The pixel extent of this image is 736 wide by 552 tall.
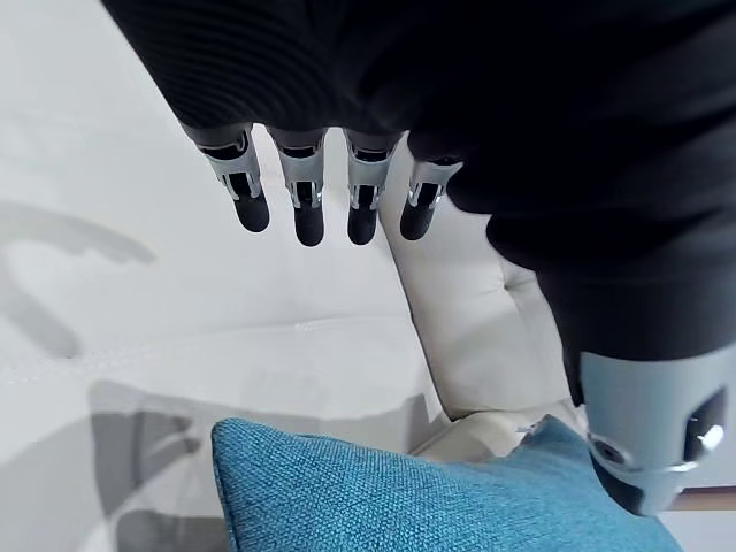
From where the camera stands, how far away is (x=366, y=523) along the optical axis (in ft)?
0.430

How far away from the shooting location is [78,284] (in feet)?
0.675

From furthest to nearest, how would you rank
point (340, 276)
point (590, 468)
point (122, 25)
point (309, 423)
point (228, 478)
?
point (340, 276)
point (309, 423)
point (590, 468)
point (228, 478)
point (122, 25)

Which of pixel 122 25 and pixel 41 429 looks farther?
pixel 41 429

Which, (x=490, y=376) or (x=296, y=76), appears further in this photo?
(x=490, y=376)

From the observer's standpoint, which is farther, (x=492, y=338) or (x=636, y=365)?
(x=492, y=338)

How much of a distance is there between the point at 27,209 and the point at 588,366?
284 millimetres

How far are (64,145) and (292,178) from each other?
0.612 feet

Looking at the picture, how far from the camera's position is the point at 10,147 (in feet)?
0.664

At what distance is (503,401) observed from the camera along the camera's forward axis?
489mm

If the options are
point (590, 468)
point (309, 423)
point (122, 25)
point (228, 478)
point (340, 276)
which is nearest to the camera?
point (122, 25)

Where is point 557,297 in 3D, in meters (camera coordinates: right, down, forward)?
(0.039, 0.002, 0.075)

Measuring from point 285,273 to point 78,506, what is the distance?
0.687 ft

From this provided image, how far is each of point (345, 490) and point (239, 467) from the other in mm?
43

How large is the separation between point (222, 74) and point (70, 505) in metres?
0.221

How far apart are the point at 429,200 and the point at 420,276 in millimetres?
372

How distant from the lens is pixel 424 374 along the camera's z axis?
476 millimetres

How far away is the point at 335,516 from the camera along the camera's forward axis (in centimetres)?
12.9

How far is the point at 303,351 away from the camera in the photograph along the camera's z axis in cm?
31.6

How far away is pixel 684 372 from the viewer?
2.75 inches

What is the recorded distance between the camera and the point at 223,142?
0.099 metres

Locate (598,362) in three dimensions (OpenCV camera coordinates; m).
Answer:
(0.050, 0.017, 0.079)

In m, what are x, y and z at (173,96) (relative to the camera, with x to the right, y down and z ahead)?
(-0.045, -0.042, 0.077)
